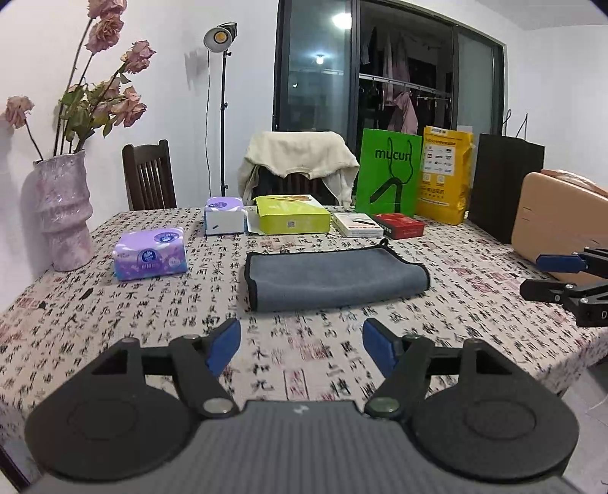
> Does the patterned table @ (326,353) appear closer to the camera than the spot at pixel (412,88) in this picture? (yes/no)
Yes.
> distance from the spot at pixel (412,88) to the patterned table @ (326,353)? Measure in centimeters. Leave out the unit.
345.4
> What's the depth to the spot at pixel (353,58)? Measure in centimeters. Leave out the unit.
190.5
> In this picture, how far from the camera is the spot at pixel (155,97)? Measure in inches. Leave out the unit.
42.3
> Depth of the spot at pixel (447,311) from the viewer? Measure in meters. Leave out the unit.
0.406
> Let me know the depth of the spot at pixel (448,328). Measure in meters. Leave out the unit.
0.367
